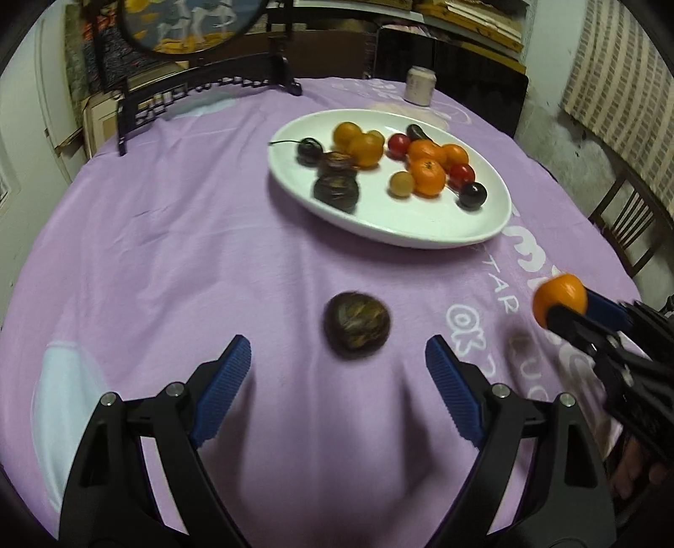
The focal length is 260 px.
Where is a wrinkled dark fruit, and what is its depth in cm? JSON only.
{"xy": [357, 326], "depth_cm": 13.7}
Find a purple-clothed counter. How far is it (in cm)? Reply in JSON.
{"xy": [169, 236], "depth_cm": 18.7}
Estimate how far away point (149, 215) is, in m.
0.20
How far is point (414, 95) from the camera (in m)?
0.47
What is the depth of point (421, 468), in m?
0.11
